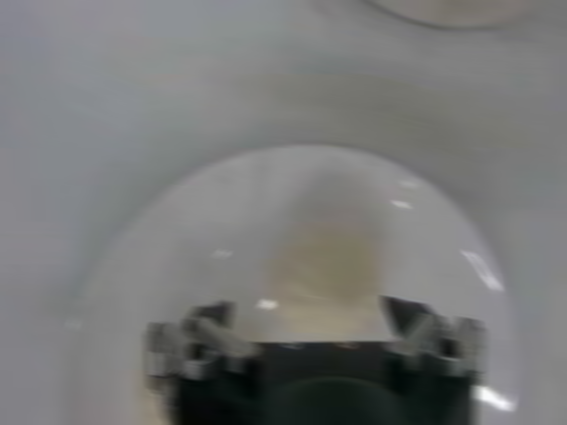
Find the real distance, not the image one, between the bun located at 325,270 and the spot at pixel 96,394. Looks like 6.7 in.
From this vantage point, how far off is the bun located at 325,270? 10.8 in, roughly.
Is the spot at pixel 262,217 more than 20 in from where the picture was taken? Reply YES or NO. NO
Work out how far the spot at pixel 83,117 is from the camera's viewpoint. Around 10.0 in.
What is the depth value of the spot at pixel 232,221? 10.1 in from the camera.
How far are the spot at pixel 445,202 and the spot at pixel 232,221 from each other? ~5.9 in
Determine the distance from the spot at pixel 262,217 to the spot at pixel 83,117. About 5.4 in apart.
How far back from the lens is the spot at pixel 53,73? Maybe 9.9 in.
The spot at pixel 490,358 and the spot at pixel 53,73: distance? 14.6 in or so.
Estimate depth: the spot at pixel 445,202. 10.5 in, roughly.
